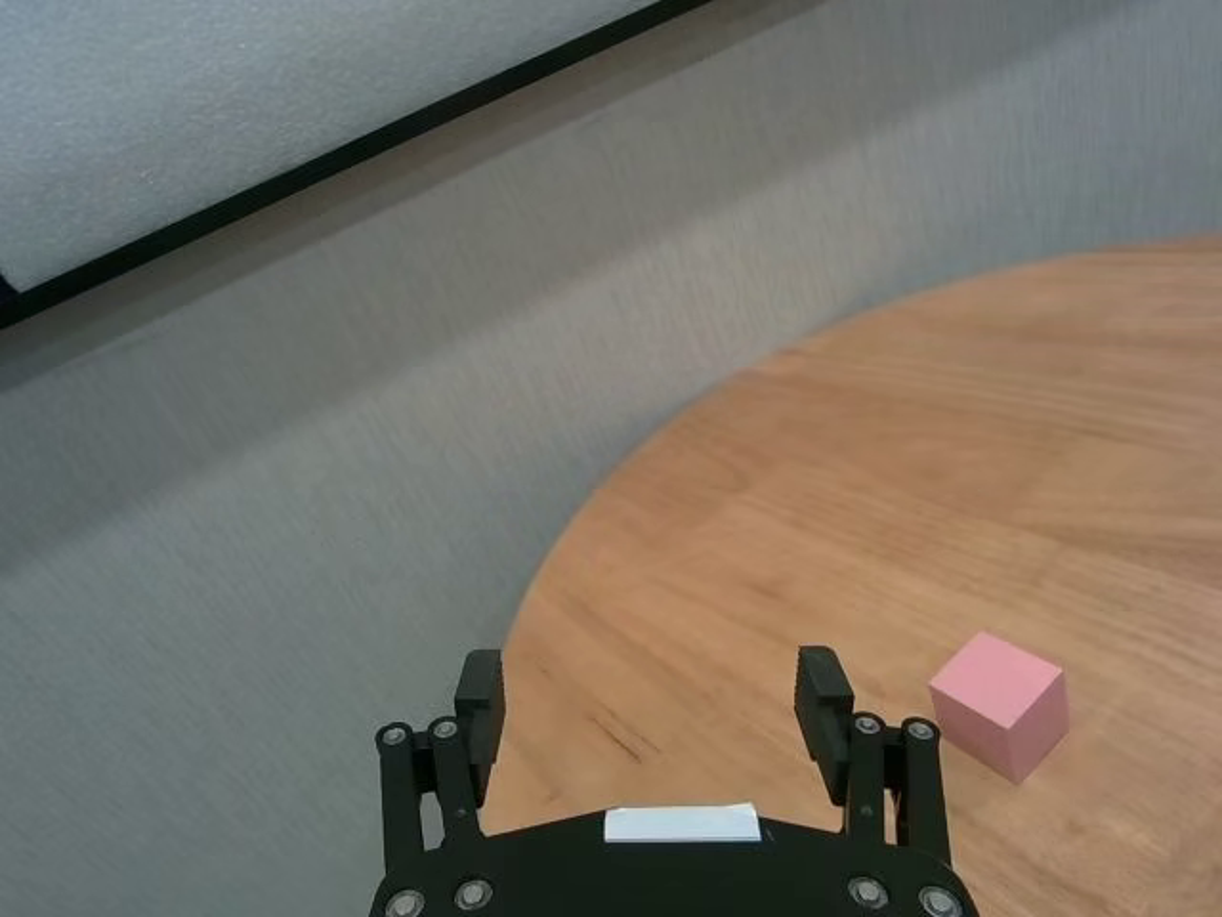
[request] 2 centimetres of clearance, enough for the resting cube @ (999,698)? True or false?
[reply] false
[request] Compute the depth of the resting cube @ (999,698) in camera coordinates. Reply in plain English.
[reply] Around 24.3 centimetres.
